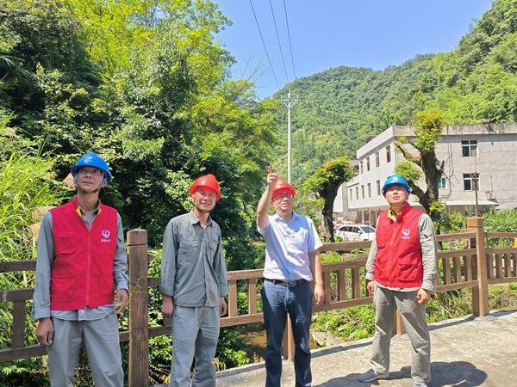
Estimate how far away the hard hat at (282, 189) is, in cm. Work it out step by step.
Edge pixels: (272, 191), (295, 191)
Actual size ≈ 19.7 cm
Size in pixels = 295 − 272 = 23 px
Focal length ≈ 400 px
Depth = focal length × actual size ÷ size in pixels = 400 × 19.7 ÷ 23 = 342.6 cm
